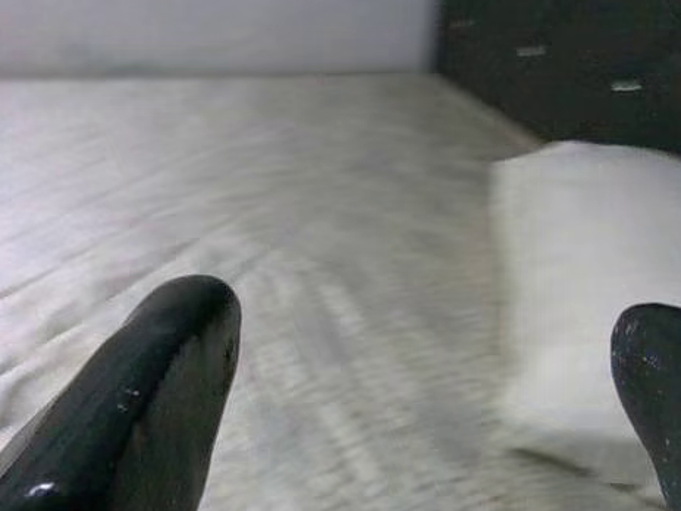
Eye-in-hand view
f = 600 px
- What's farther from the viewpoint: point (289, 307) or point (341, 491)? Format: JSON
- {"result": "point (289, 307)"}
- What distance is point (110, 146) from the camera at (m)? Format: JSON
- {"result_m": 1.041}
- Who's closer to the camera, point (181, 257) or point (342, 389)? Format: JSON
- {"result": "point (342, 389)"}
